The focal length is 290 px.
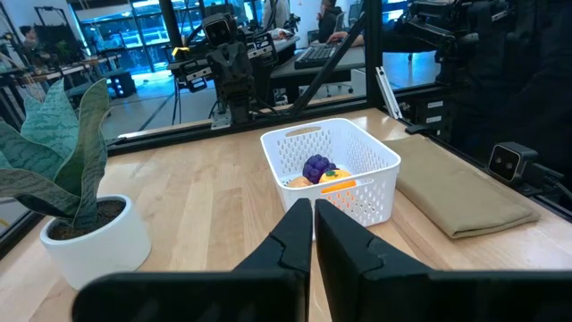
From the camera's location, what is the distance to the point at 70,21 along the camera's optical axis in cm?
359.6

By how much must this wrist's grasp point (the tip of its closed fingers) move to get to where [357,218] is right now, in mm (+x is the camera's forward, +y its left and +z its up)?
(239, -74, -47)

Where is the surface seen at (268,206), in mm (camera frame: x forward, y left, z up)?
(438, 30, -64)

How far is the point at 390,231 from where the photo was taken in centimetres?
35.3

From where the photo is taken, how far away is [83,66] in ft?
12.05

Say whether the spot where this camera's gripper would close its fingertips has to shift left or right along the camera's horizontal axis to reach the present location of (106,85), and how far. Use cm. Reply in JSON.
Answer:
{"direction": "left", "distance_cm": 18.3}

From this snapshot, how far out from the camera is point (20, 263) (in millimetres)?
402

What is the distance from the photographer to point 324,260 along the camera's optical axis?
8.9 centimetres

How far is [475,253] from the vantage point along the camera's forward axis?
1.001 feet

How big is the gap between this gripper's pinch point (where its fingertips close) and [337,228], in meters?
0.03

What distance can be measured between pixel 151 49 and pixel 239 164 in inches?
166.92

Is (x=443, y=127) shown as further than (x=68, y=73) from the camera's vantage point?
No

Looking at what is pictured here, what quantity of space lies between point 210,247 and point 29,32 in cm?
432.6

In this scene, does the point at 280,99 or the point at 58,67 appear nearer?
the point at 280,99

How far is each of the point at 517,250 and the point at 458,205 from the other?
7.9cm

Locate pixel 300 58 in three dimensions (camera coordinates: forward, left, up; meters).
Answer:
(1.077, -0.047, 0.393)

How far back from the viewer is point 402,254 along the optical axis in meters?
0.07

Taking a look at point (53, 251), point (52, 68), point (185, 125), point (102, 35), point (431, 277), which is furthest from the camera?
point (102, 35)

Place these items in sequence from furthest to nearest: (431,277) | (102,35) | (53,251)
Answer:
(102,35) > (53,251) > (431,277)

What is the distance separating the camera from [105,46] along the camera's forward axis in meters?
3.88

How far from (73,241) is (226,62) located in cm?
37.2

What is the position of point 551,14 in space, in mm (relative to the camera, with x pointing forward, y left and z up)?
(567, -519, 294)

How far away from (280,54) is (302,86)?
18.0 centimetres

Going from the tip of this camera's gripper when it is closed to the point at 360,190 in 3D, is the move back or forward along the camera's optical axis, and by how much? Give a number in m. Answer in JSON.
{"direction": "forward", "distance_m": 0.217}

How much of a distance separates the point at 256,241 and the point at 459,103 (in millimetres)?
716

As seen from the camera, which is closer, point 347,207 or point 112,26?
point 347,207

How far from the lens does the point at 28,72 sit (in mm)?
3195
